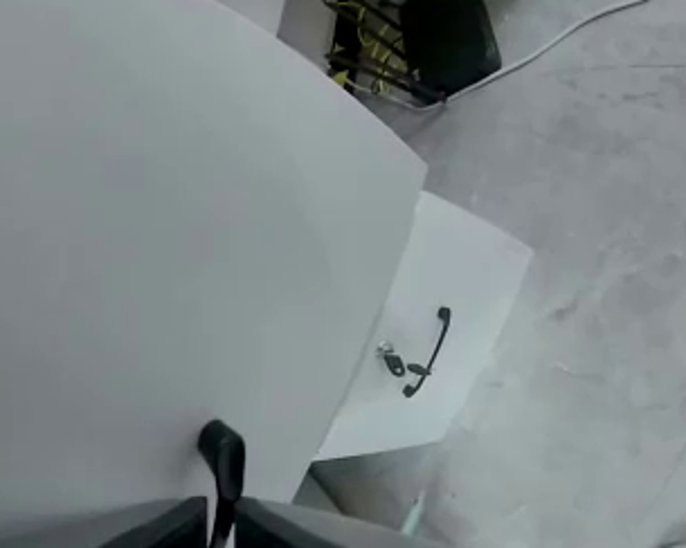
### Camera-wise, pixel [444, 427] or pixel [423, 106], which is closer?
Checking pixel [444, 427] against pixel [423, 106], the one with less depth is pixel [444, 427].

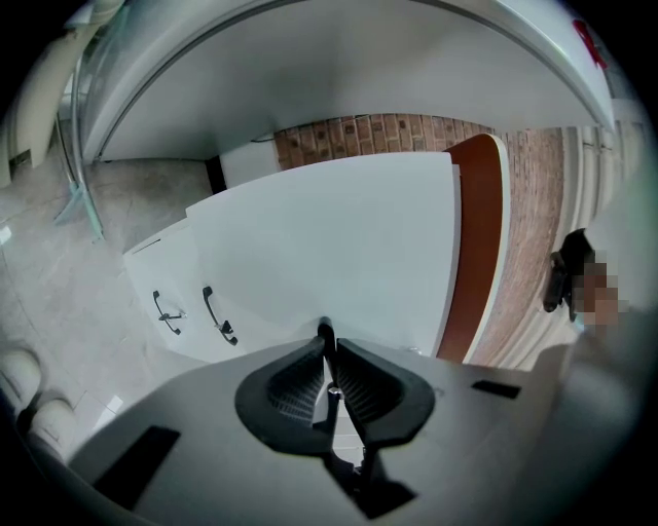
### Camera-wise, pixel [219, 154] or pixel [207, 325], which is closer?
Checking pixel [219, 154] against pixel [207, 325], the one with less depth is pixel [207, 325].

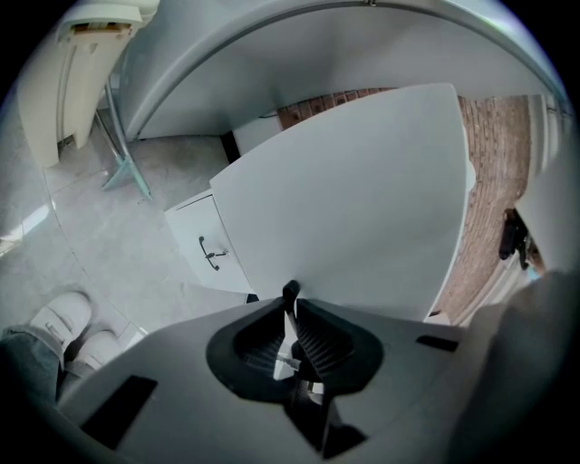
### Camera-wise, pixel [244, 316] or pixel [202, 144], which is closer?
Checking pixel [244, 316] against pixel [202, 144], the one with less depth is pixel [244, 316].

